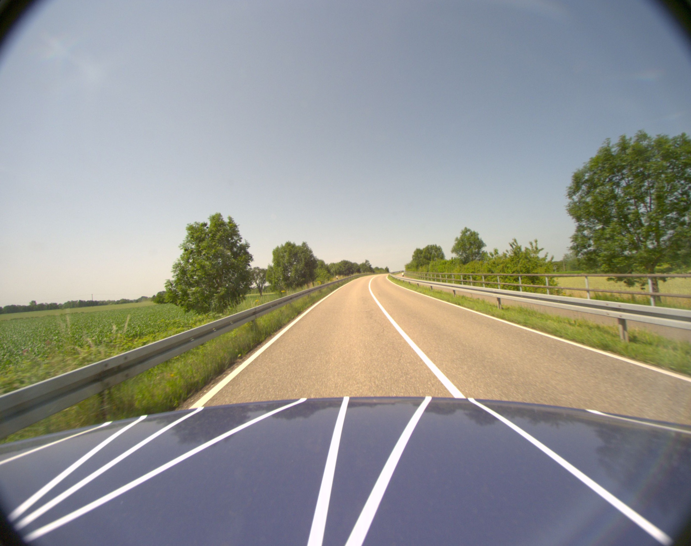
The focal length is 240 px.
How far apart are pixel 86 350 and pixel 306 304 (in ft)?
57.6

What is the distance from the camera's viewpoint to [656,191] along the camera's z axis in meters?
7.78

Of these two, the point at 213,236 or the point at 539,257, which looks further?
the point at 539,257

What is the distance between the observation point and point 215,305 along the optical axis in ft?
38.6

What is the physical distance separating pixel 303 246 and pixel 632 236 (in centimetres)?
2520

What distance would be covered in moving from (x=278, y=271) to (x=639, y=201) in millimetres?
25930

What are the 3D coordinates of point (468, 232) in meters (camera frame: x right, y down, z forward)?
(11.88, -4.28, 23.75)

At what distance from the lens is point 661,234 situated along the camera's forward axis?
7.98 meters

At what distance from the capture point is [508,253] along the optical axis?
57.4ft

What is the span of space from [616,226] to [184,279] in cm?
1872

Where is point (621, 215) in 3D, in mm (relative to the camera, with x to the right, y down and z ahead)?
(10916, -2388, 9658)

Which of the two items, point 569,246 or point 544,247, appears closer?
point 569,246

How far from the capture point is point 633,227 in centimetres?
877

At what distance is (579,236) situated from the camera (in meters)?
10.5

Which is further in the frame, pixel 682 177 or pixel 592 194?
pixel 592 194

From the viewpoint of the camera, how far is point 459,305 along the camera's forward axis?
34.0 ft

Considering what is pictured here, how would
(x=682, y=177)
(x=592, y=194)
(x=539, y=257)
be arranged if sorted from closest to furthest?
(x=682, y=177)
(x=592, y=194)
(x=539, y=257)

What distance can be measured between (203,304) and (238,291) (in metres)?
2.12

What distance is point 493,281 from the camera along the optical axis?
17.8 metres

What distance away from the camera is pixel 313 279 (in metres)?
28.5

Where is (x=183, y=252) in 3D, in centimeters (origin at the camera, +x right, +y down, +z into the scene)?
(-816, -116, 1211)

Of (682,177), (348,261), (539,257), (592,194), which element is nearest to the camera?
(682,177)

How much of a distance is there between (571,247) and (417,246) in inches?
1686
